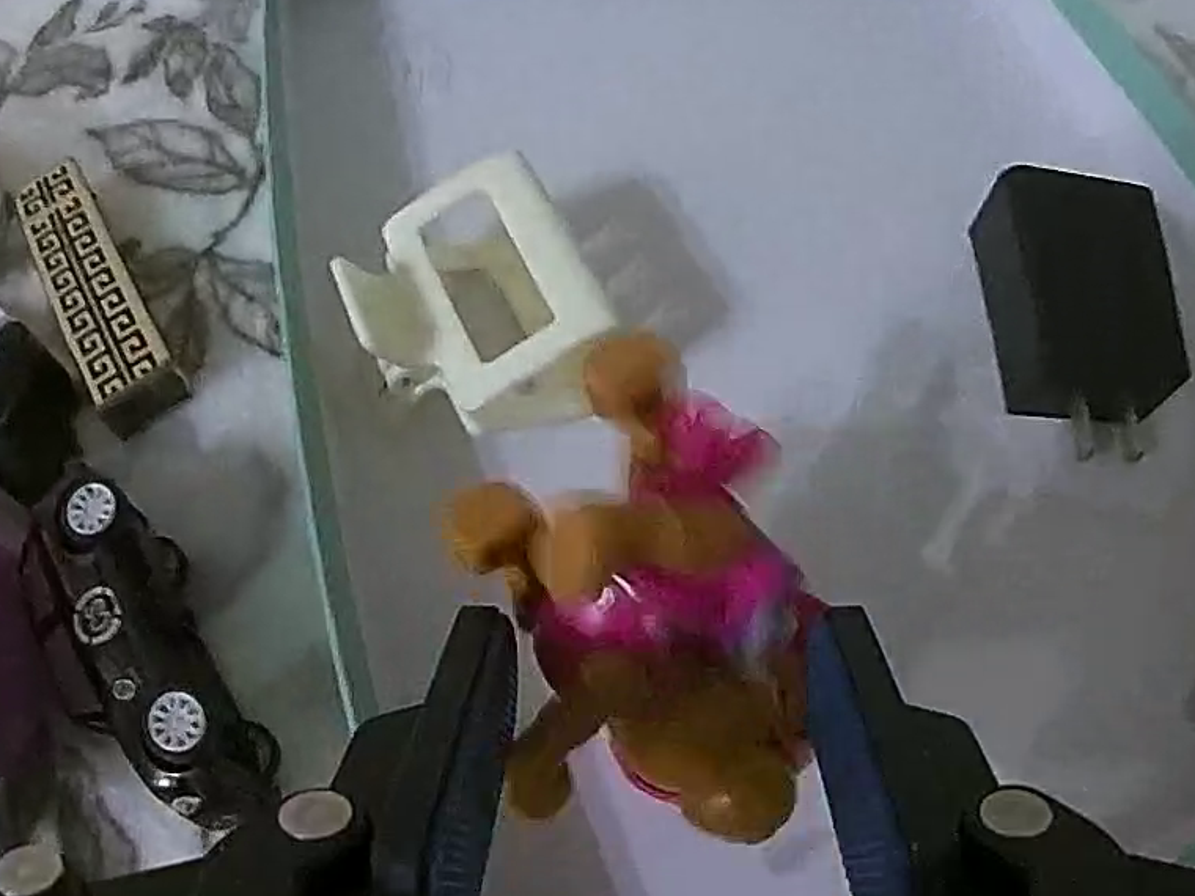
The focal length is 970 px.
Which one is deeper in the image, the cream hair clip or the pink dress?
cream hair clip
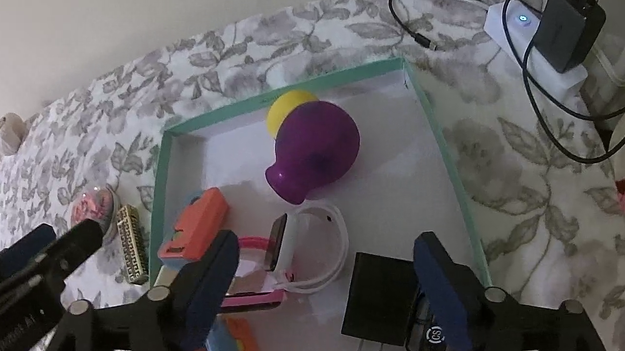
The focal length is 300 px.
Which one is deeper in the image, the black plug adapter or the shallow green-rimmed tray?
shallow green-rimmed tray
